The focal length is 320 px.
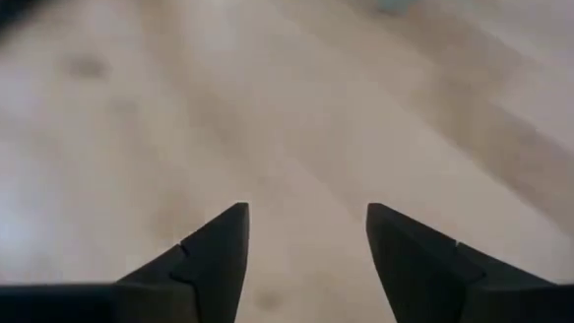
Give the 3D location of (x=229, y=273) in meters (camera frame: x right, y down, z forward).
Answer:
(-0.014, 0.028, 0.080)

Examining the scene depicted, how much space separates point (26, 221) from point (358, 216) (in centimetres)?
31.7

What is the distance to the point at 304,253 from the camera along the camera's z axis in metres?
0.23

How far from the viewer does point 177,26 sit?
0.35m

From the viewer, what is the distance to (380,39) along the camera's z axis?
0.29 m

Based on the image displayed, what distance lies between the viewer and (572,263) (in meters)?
0.20

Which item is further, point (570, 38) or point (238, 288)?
point (570, 38)

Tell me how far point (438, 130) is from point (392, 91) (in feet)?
0.16

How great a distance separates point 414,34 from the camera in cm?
28.0

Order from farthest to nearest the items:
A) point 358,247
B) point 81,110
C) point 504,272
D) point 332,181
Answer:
point 81,110
point 332,181
point 358,247
point 504,272

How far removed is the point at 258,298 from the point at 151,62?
26.8 centimetres

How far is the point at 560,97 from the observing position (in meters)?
0.23

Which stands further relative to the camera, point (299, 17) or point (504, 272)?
point (299, 17)

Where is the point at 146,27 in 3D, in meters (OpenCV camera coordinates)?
(-0.163, -0.156, 0.367)

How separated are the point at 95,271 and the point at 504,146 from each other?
0.34 metres

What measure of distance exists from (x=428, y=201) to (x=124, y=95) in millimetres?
310

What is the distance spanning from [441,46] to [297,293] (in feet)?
0.76

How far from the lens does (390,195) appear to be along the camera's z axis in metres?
0.24

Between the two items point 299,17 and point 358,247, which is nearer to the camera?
point 358,247

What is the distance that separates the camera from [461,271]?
0.06 meters

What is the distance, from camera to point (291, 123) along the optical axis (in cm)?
27.7

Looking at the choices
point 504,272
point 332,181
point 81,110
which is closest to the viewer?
point 504,272

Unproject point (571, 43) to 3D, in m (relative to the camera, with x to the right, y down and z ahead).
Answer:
(0.216, -0.089, 0.246)
